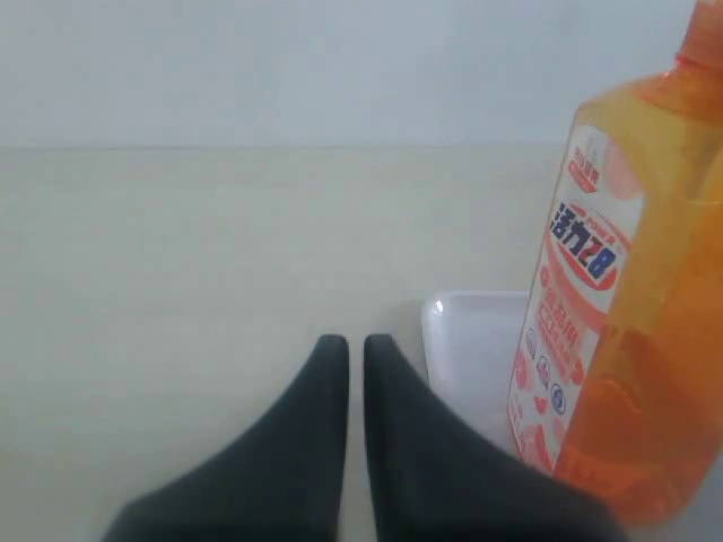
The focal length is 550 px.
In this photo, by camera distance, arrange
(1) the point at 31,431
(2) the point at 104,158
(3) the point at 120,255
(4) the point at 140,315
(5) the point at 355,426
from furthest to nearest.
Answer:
(2) the point at 104,158, (3) the point at 120,255, (4) the point at 140,315, (1) the point at 31,431, (5) the point at 355,426

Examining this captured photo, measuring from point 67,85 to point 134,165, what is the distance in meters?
0.10

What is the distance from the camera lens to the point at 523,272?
45.2cm

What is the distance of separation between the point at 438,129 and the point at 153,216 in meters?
0.32

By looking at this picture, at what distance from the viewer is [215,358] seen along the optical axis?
36.0 centimetres

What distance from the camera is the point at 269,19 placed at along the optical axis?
1.800 ft

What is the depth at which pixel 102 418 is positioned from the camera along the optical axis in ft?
1.04

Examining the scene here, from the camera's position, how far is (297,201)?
21.10 inches

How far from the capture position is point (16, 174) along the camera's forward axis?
0.56 m

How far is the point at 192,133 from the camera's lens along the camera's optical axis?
2.019ft

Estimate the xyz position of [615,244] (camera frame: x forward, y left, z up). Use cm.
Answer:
(19.2, -8.7, 0.0)

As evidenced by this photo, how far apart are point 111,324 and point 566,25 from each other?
506mm

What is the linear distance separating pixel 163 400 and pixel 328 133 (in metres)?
0.38

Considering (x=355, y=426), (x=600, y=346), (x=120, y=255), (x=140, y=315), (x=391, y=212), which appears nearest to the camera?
(x=355, y=426)

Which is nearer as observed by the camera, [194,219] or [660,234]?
[660,234]

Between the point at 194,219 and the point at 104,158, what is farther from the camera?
the point at 104,158

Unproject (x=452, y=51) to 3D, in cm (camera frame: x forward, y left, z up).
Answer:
(57.9, -9.7, 20.2)

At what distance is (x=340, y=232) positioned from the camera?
1.618 ft

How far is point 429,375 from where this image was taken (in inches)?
13.83

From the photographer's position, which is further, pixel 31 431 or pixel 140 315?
pixel 140 315

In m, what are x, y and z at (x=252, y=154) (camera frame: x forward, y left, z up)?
(0.621, 0.119, 0.102)

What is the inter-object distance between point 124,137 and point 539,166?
1.508 feet

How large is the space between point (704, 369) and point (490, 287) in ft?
0.78
